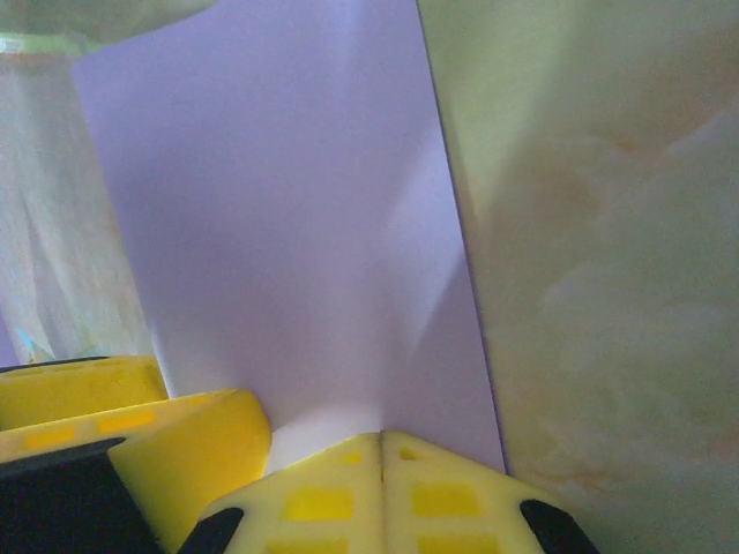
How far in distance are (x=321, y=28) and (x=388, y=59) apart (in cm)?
1.5

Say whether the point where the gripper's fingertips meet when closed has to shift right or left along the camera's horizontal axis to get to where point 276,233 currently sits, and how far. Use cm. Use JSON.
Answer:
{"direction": "left", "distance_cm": 2.2}

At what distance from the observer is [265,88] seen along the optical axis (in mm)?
86

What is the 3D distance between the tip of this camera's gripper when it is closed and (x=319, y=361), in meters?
0.02

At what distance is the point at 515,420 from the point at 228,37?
0.09 meters

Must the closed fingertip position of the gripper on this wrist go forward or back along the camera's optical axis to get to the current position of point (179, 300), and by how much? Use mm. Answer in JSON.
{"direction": "forward", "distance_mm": 25}

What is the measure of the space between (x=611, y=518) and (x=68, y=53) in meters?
0.20

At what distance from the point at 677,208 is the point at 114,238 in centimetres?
18.6

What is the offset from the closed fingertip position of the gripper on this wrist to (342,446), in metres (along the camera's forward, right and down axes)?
(-0.010, -0.007, -0.005)

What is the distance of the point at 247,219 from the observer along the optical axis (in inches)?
3.83

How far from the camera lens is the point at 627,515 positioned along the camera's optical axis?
0.205ft

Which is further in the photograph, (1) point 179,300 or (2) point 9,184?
(2) point 9,184

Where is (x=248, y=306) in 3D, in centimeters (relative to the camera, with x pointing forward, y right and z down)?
(10.5, -2.9, 0.7)

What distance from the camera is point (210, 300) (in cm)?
11.2

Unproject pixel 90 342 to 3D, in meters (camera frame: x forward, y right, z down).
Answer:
(0.250, -0.158, 0.036)

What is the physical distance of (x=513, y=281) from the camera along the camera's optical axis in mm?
65

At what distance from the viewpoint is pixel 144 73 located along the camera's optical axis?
0.343ft

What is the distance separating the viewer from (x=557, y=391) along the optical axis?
0.07 meters

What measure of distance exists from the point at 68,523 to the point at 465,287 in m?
0.07

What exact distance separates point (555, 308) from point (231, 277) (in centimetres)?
7.3

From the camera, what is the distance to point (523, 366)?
67 millimetres

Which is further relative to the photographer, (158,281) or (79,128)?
(79,128)

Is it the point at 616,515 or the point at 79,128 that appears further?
the point at 79,128

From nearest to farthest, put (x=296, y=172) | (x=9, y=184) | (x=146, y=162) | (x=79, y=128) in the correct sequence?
(x=296, y=172) < (x=146, y=162) < (x=79, y=128) < (x=9, y=184)

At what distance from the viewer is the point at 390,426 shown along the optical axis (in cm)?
9.0

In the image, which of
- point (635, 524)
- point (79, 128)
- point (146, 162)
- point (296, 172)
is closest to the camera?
point (635, 524)

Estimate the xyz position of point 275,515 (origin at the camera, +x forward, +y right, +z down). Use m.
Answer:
(0.062, -0.014, 0.033)
